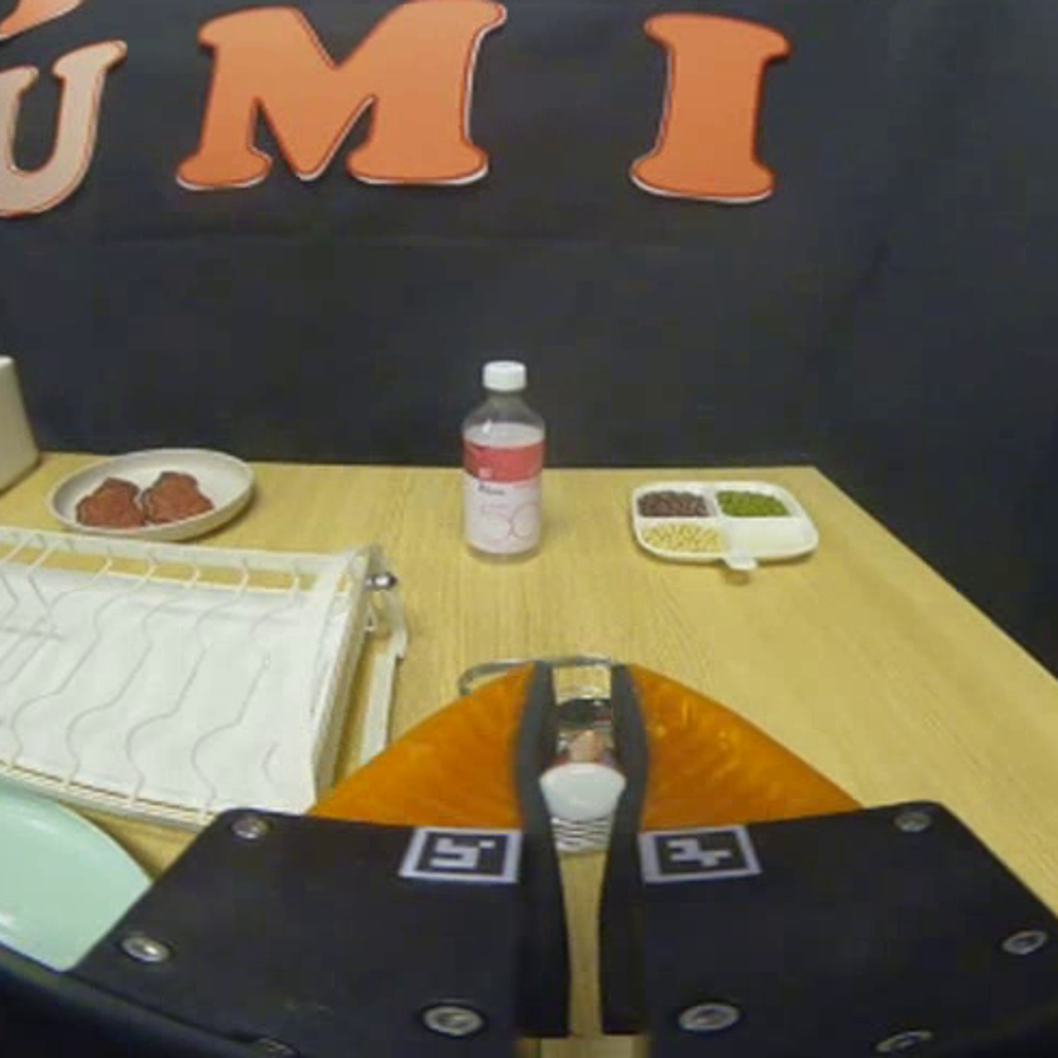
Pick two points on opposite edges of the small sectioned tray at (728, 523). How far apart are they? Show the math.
Physical size ≈ 15.4 cm
Edge pixels: (633, 524), (812, 524)
Size in pixels = 812 - 633 = 179 px
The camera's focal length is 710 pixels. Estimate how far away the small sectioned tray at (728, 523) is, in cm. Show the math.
Depth = focal length × physical size / size in pixels = 710 × 15.4 / 179 = 61.1 cm
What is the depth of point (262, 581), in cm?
46.7
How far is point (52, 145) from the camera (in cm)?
62.6
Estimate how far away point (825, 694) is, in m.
0.378
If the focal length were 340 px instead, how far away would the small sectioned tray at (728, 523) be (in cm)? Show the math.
Depth = focal length × physical size / size in pixels = 340 × 15.4 / 179 = 29.3 cm
